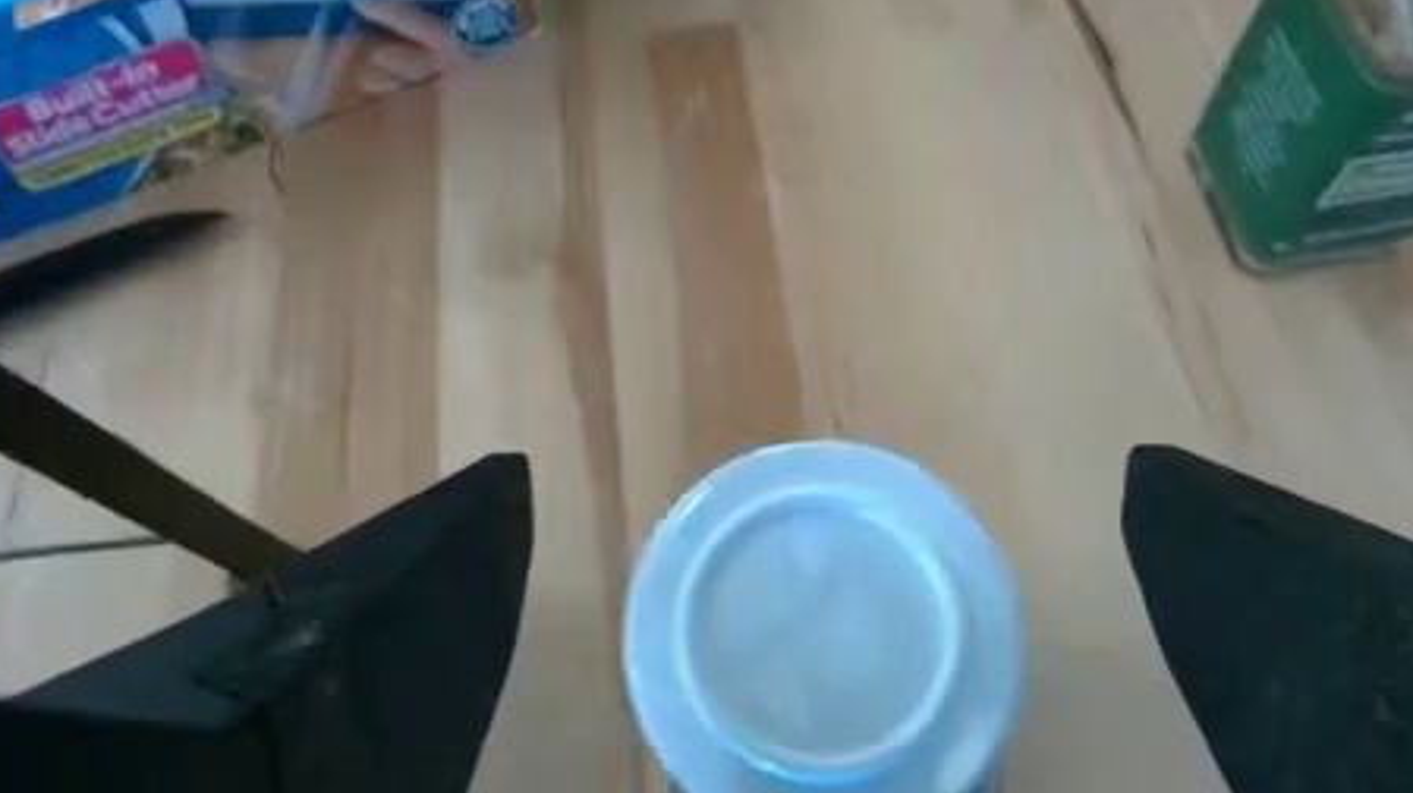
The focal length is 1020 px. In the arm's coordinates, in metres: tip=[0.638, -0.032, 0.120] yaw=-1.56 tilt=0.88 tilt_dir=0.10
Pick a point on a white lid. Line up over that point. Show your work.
White lid: pixel (819, 637)
Spot straight below the gripper: (822, 526)
Offset right in the image ≈ -0.001 m
Offset up in the image ≈ -0.013 m
Image right, in the arm's axes = (cos(yaw), sin(yaw)) = (cos(-1.56), sin(-1.56)) = (0.011, -1.000)
Image up, in the arm's axes = (-sin(yaw), cos(yaw)) = (1.000, 0.011)
Move = offset right · image right + offset up · image up = -0.001 · (0.011, -1.000) + (-0.013) · (1.000, 0.011) = (-0.013, 0.001) m
New position = tip + move = (0.638, -0.032) + (-0.013, 0.001) = (0.625, -0.031) m
Distance to move = √((-0.013)² + 0.001²) = 0.013 m
Lined up to begin with (within 0.02 m)? 0.013 < 0.02, so yes
